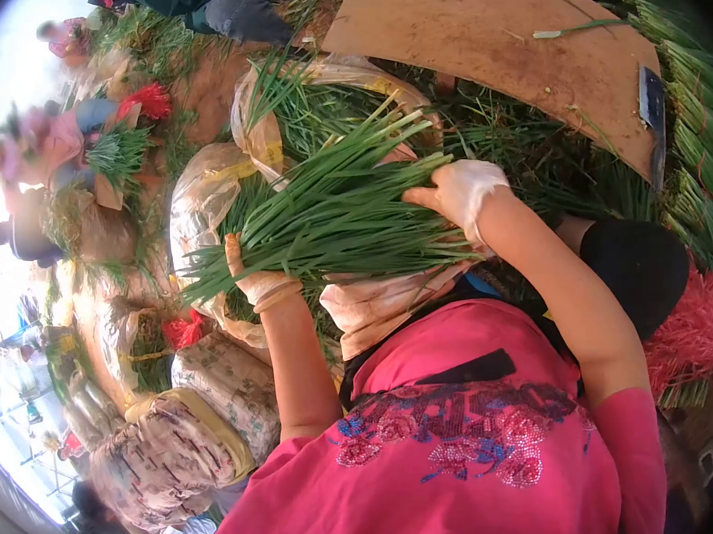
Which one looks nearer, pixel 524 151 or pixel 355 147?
pixel 355 147

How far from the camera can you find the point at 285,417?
1.075ft

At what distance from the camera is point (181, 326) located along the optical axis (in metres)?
1.106

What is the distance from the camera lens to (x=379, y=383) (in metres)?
0.323

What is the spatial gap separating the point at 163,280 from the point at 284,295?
3.886 ft

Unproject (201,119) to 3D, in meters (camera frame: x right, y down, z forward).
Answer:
(-0.678, -0.656, 0.995)

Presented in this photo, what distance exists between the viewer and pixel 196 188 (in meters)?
0.684

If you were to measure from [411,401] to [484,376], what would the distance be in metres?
0.090

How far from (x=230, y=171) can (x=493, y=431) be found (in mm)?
783

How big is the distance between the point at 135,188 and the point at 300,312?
1106 mm

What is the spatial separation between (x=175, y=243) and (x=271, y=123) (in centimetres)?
49.2

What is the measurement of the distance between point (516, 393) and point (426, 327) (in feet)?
0.545

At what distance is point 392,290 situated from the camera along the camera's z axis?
0.391 meters

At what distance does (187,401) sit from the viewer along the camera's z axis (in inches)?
29.51

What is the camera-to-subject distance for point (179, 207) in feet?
2.370

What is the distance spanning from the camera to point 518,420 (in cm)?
16.4

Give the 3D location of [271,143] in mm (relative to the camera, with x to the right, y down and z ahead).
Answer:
(-233, -343, 709)

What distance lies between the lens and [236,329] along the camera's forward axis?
744mm

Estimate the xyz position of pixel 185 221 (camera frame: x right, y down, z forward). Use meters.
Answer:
(-0.501, -0.135, 0.716)
